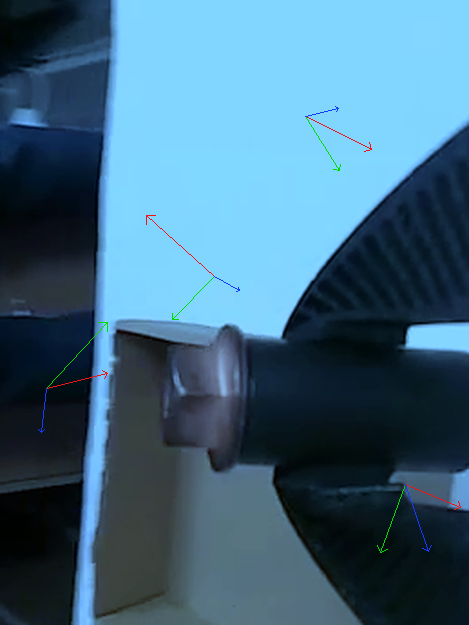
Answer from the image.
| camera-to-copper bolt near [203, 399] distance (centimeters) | 13 |
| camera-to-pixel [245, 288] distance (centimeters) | 40 |
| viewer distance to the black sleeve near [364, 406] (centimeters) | 13 |
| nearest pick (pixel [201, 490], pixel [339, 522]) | pixel [339, 522] |
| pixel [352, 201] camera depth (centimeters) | 36 |
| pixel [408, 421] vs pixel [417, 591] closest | pixel [417, 591] |
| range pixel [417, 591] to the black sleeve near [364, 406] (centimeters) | 4 |
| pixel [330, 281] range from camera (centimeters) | 12 |
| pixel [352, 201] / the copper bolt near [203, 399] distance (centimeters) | 24 |
